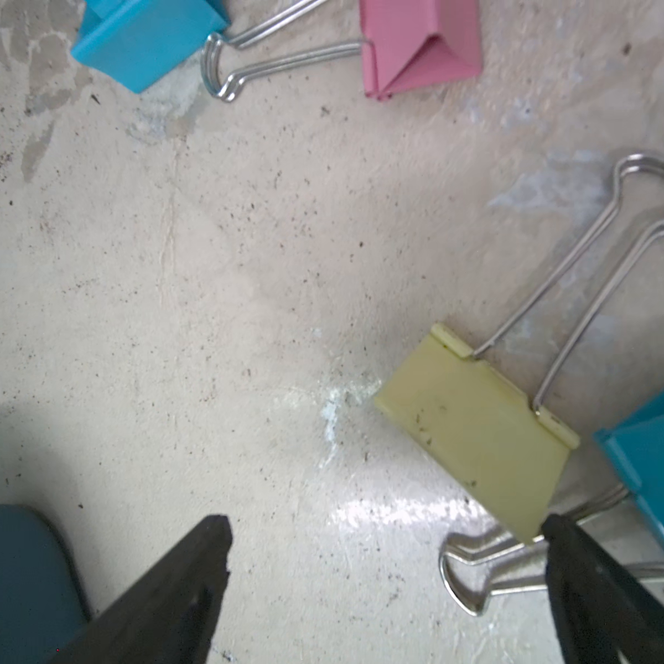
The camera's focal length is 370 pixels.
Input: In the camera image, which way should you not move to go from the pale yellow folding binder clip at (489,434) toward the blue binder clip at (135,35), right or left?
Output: Right
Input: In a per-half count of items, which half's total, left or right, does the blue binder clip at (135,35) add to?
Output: Left
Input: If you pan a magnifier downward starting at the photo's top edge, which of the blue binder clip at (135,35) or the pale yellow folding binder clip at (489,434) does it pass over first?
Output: The blue binder clip
